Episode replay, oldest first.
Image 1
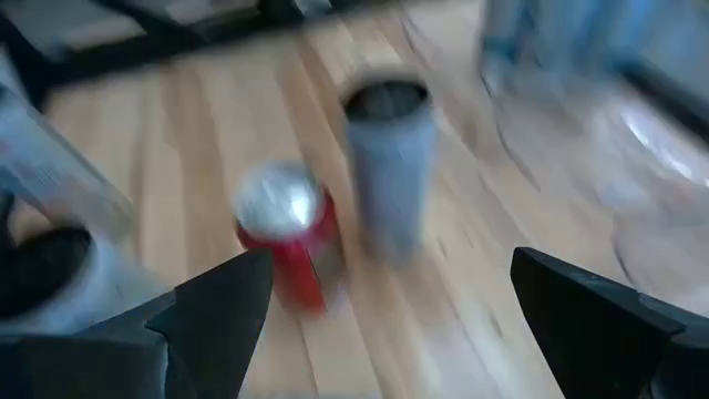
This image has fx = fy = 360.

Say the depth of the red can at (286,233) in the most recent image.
209 mm

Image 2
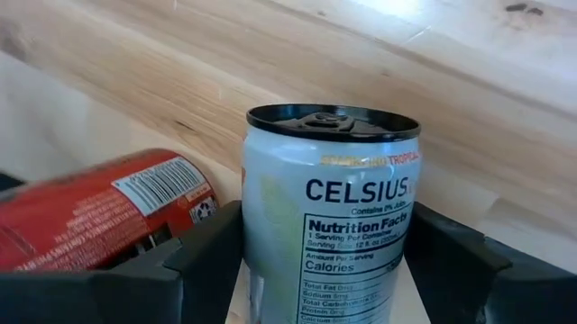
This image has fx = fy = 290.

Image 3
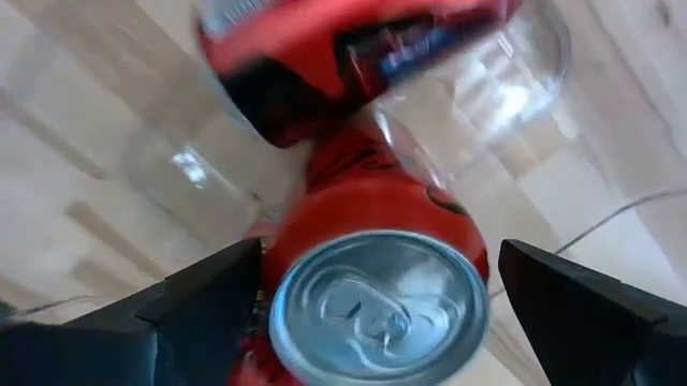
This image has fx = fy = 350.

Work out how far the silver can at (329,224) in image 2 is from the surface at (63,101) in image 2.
141 mm

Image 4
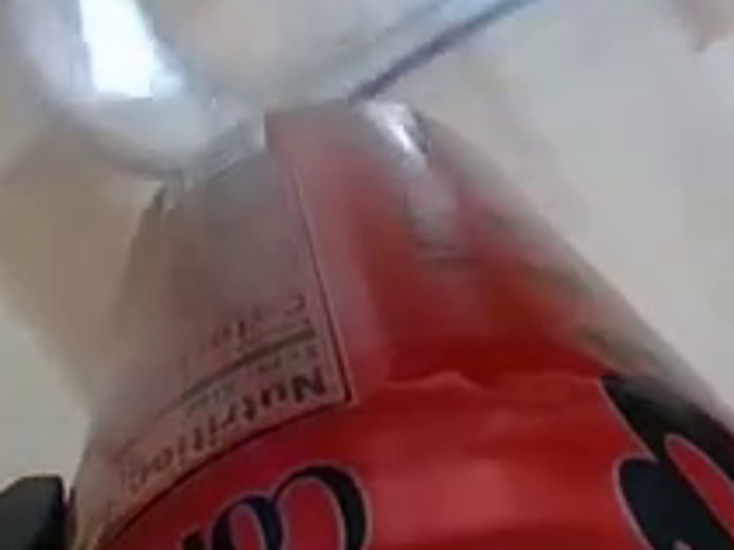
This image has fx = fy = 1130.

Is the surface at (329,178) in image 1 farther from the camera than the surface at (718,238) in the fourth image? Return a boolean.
true

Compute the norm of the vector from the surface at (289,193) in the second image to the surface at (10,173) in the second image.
179 mm

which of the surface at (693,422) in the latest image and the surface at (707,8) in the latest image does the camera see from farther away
the surface at (707,8) in the latest image

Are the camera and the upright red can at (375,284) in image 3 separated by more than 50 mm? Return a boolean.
true

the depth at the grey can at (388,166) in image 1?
221 mm

